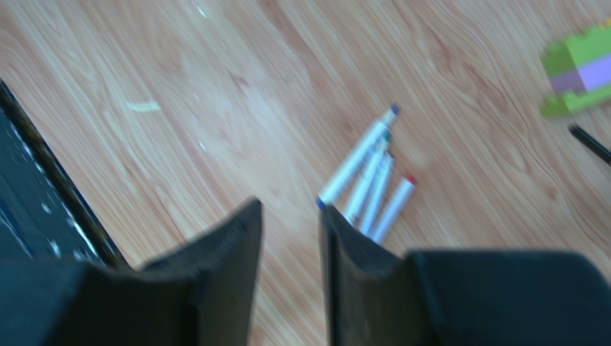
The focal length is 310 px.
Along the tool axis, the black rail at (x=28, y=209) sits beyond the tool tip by four inches.
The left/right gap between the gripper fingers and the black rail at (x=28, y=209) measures eleven inches left.
